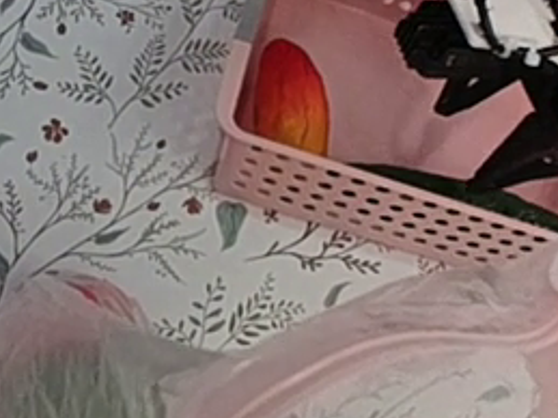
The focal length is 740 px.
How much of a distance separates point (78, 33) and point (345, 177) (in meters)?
0.217

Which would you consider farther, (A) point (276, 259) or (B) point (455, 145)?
(B) point (455, 145)

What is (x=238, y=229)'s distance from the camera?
455 mm

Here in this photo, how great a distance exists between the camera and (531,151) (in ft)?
1.234

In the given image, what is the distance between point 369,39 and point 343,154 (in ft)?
0.352

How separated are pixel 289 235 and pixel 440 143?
14.0 cm

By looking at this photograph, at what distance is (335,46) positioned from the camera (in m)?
0.534

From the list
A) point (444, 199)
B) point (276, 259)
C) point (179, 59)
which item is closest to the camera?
point (444, 199)

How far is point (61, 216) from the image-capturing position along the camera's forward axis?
0.426m

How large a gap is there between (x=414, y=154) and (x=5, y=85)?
0.284 m

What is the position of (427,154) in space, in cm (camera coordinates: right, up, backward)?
(10.6, 3.8, -51.4)

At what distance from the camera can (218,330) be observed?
0.422m

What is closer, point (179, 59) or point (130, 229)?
point (130, 229)

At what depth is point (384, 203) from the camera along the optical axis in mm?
425

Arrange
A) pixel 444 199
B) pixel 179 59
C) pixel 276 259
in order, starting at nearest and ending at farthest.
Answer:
pixel 444 199 < pixel 276 259 < pixel 179 59

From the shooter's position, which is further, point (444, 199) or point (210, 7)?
point (210, 7)

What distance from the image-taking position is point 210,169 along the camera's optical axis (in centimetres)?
46.7

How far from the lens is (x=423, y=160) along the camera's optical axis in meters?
0.510

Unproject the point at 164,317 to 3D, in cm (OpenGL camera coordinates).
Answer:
(-6.5, -6.3, -41.8)

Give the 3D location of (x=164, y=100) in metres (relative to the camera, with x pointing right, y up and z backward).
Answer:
(-0.076, 0.072, -0.480)

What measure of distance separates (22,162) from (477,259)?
0.295m

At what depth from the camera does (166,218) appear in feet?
1.456

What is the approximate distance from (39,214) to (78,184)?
31mm
